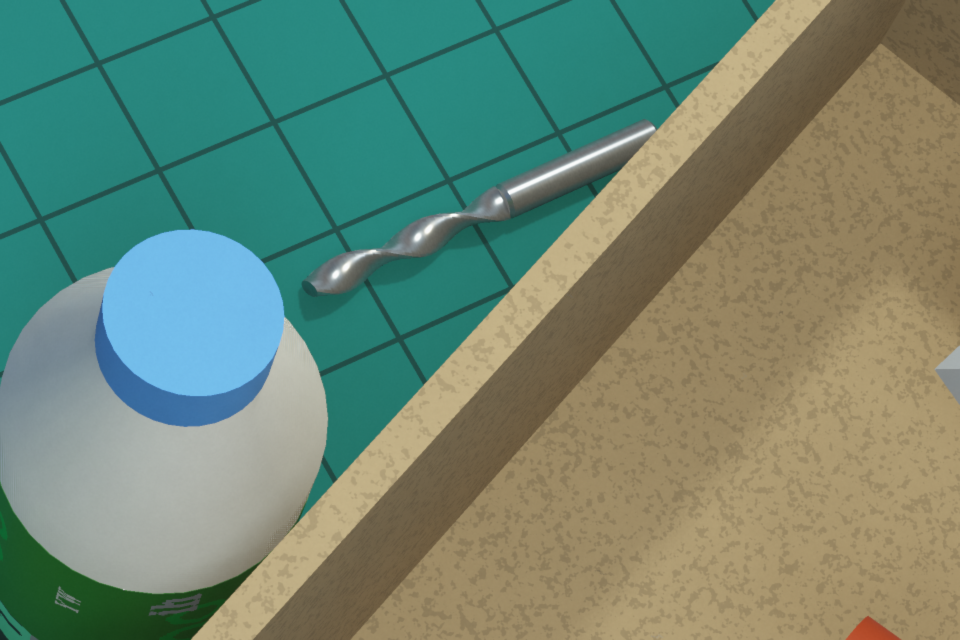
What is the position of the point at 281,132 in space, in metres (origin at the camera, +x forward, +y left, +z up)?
(0.782, 0.042, 0.040)

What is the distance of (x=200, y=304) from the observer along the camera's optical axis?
610mm

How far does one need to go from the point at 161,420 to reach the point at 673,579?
0.172 m

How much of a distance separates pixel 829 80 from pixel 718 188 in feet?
0.173

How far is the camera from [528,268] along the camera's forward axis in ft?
2.560

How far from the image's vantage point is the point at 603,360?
2.531ft

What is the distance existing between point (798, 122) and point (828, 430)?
0.215 ft

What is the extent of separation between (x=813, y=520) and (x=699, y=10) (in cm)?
12.1

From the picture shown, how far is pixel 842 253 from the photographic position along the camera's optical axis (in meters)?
0.793

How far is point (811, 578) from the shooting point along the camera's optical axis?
76.0 cm

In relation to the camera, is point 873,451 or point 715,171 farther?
point 873,451

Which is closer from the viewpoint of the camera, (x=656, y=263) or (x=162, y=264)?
(x=162, y=264)

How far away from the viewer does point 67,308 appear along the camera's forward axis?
640 millimetres

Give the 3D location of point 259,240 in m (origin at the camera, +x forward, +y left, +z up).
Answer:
(0.771, 0.046, 0.017)

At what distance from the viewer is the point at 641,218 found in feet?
2.174

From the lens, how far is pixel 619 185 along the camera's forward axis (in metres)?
0.655
